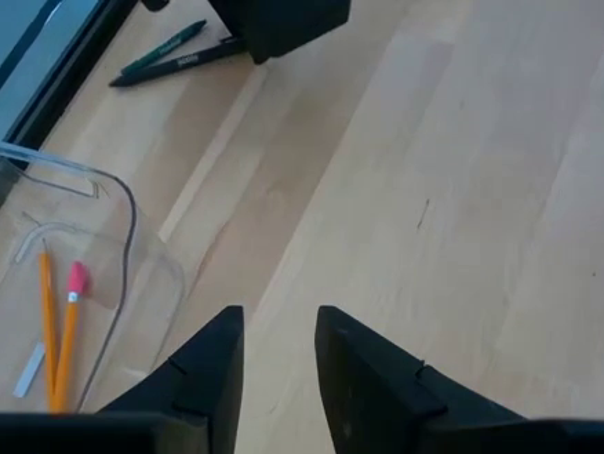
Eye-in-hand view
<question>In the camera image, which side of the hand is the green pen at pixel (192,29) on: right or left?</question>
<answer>left</answer>
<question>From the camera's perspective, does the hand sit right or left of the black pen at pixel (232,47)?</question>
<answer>right</answer>
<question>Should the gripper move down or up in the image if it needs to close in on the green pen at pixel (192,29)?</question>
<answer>up</answer>
